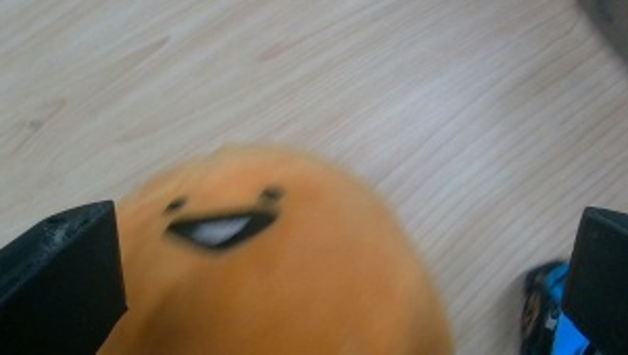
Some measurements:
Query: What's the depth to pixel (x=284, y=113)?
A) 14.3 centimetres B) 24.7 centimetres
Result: B)
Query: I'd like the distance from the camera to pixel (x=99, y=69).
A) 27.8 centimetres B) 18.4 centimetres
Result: A)
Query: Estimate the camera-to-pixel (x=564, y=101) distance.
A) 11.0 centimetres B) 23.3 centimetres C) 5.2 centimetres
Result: B)
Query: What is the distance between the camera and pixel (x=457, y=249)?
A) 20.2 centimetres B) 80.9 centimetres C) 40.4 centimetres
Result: A)
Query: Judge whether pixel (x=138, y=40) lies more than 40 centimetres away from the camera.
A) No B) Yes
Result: A)
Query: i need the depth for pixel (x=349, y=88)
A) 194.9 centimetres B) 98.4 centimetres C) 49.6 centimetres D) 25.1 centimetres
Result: D)
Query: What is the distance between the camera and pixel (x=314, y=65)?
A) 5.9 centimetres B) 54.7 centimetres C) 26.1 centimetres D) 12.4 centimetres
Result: C)
